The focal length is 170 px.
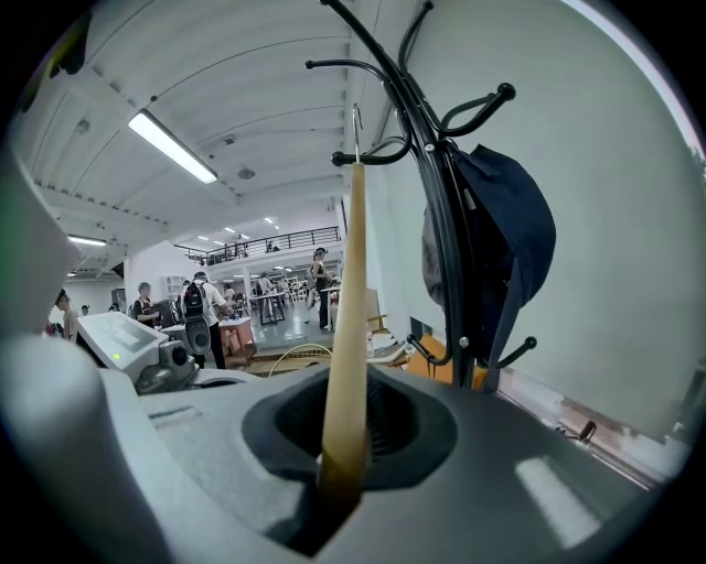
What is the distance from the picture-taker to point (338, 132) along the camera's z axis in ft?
5.293

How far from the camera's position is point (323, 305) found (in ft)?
10.350

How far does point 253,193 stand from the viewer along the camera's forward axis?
2449mm

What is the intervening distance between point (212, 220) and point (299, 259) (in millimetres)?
2026

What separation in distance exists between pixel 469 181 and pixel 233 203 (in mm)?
3242

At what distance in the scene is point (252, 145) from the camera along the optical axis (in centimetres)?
145.9

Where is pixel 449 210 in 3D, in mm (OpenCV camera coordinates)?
(110, -80, 168)

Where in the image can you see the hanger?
(346, 329)

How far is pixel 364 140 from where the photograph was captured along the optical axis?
1505mm

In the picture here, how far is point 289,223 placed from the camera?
3.743 meters

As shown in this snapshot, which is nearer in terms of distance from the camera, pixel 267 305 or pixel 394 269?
pixel 394 269

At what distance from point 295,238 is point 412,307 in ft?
10.895

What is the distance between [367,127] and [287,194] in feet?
5.811

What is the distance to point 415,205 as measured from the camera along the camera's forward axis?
1081 millimetres

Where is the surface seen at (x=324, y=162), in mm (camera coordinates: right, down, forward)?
(-432, -1754, 2151)

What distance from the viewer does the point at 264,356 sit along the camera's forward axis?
7.222 feet

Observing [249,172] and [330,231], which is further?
[330,231]

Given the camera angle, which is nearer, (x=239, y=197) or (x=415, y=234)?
(x=415, y=234)
